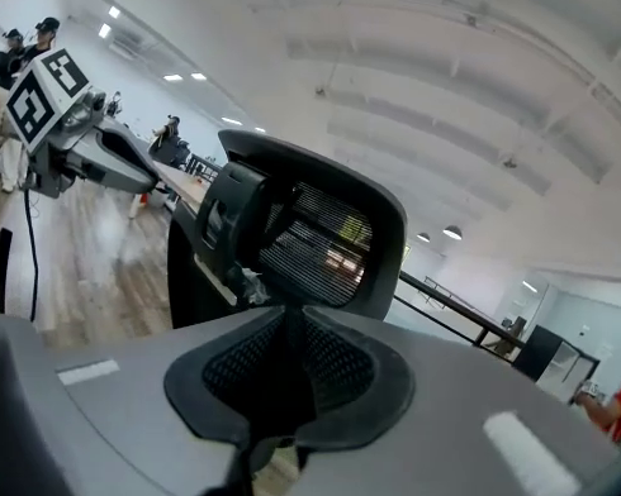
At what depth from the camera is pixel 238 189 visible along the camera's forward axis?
15.7cm

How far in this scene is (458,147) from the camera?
315.1cm

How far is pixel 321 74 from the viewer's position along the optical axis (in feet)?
8.976

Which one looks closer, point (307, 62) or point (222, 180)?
point (222, 180)

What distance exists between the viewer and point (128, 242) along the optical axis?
1427mm

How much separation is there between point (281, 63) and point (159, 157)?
9.991ft

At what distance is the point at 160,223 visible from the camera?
2139mm

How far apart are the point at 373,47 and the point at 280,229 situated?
352.3 centimetres

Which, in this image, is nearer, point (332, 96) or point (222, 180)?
point (222, 180)

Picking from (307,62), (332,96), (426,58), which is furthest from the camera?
(332,96)

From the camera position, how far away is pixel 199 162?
8.704 ft

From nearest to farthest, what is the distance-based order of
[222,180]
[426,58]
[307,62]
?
[222,180] → [426,58] → [307,62]

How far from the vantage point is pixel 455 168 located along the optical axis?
370.5 cm

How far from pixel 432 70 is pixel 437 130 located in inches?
60.06

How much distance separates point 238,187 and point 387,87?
13.105ft

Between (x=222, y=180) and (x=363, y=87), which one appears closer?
(x=222, y=180)

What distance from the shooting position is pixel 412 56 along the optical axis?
5.742 feet

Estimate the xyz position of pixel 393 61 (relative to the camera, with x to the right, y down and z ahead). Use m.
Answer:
(1.348, -2.690, 1.948)

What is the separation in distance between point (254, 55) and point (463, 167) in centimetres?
497.7

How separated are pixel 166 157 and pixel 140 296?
319.5cm

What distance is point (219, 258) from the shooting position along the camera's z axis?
0.550 ft

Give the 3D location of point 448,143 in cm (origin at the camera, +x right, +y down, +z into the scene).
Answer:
(294.2, -203.9, 321.0)

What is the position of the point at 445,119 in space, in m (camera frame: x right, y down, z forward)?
(2.614, -2.263, 2.725)
